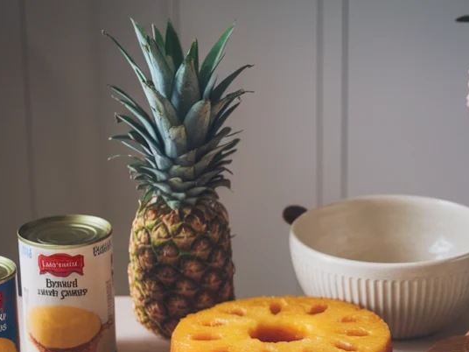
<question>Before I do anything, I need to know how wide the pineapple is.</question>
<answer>0.10 m</answer>
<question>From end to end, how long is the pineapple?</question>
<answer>0.31 m</answer>
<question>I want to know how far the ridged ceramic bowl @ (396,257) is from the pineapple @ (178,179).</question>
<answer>0.30 m</answer>
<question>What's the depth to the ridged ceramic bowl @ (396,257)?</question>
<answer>1.55 m</answer>
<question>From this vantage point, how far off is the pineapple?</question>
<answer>1.38 m</answer>
